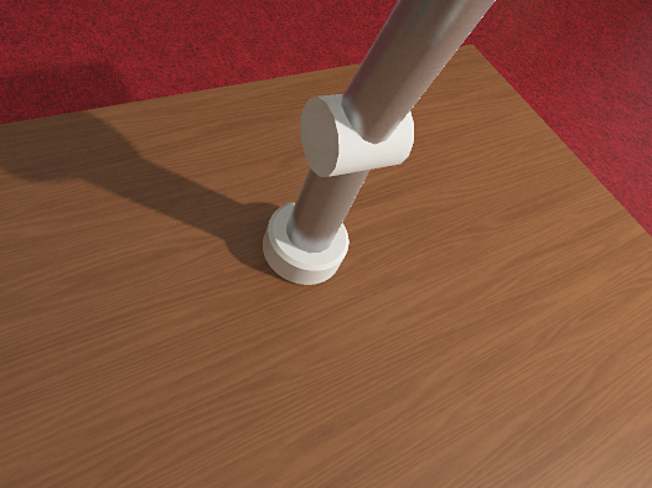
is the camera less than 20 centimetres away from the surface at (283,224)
no
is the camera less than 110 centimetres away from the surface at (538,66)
no
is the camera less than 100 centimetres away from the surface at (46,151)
yes
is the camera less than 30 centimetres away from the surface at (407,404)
no
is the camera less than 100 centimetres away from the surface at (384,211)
yes
